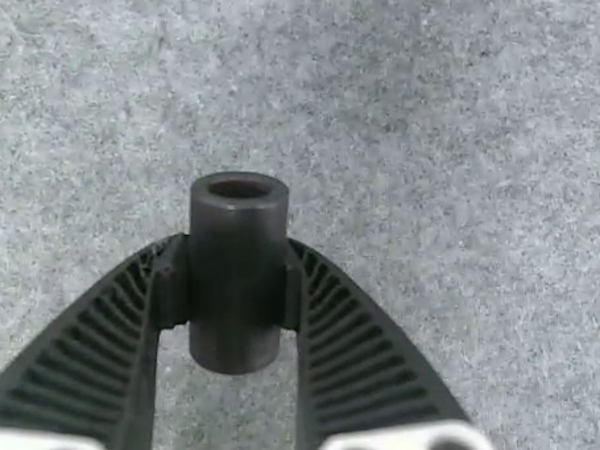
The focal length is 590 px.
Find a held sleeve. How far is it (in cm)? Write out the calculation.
Pixel: (238, 235)
Endpoints: (238, 172), (238, 374)
Size in pixels = 374 − 172 = 202 px
Actual size ≈ 4.4 cm
Depth = focal length × actual size ÷ size in pixels = 590 × 4.4 ÷ 202 = 12.9 cm
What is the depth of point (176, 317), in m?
0.123
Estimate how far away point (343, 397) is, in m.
0.087
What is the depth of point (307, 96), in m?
0.264
